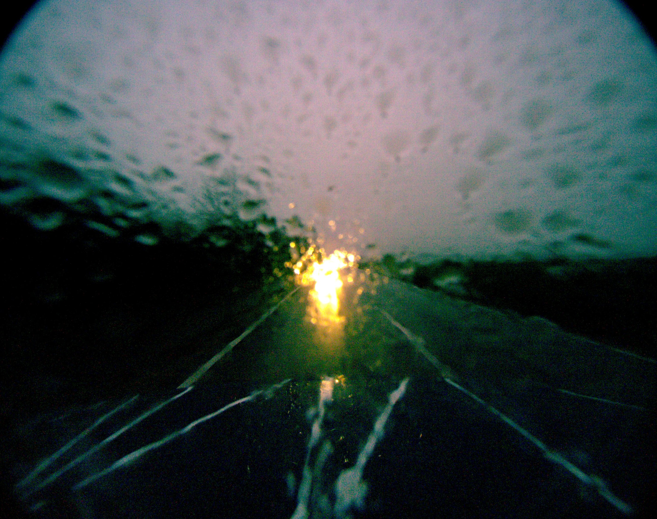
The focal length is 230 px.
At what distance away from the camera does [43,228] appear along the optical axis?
24.5 feet

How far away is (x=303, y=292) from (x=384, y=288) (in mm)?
4644

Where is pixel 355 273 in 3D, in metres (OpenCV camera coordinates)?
(2.84, 1.31, 25.63)

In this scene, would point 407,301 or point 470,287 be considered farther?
point 470,287

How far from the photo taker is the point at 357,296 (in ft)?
33.3

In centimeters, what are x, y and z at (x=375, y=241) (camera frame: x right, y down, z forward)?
(52, -23, 260)

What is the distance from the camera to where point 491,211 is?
2416 mm

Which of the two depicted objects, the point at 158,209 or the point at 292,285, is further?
the point at 292,285

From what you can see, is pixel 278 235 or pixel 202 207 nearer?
pixel 202 207

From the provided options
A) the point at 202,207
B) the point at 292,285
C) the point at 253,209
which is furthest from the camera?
the point at 253,209

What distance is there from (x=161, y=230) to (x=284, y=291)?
6.60 metres

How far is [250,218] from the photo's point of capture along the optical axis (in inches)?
1062

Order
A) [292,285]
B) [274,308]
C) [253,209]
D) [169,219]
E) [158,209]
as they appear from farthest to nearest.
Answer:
1. [253,209]
2. [292,285]
3. [169,219]
4. [158,209]
5. [274,308]

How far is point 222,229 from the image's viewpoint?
56.8 ft

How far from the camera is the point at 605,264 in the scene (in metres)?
51.3

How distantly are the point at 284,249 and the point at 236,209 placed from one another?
935 cm

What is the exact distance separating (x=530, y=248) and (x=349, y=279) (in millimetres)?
16718

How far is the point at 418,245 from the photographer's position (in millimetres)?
2456

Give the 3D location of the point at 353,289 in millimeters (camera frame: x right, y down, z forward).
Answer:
(1312, 1472, 12621)

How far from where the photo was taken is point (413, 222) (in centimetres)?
249

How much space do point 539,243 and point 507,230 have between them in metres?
0.29

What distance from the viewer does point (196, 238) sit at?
592 inches

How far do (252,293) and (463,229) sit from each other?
13278mm
